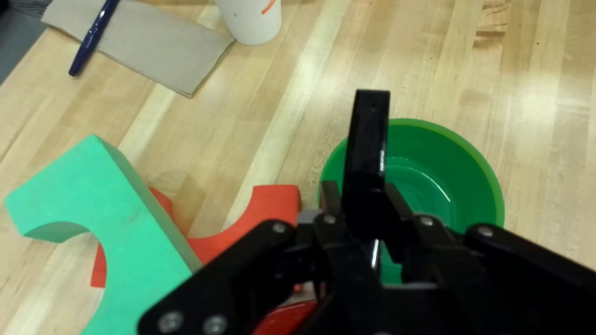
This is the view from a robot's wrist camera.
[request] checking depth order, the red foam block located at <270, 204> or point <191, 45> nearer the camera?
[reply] The red foam block located at <270, 204>
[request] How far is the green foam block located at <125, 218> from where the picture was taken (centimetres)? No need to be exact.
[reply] Approx. 22 centimetres
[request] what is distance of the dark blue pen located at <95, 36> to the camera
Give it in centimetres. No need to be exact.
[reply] Approx. 39 centimetres
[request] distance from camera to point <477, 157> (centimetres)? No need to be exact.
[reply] Approx. 24 centimetres
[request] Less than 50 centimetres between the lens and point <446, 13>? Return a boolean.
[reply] True
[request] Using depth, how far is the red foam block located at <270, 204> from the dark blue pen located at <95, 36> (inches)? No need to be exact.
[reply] Approx. 12 inches
